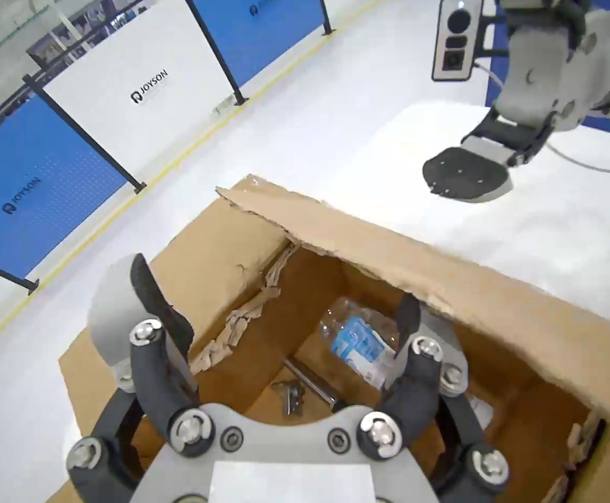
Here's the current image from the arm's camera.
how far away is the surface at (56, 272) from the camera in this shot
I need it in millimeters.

2075 mm

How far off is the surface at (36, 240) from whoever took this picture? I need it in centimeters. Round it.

200 cm

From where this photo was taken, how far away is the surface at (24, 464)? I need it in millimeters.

1027 mm

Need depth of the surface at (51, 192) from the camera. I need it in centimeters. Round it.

196 cm

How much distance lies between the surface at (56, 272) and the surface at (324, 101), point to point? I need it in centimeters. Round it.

286 cm

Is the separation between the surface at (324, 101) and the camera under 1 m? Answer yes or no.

no

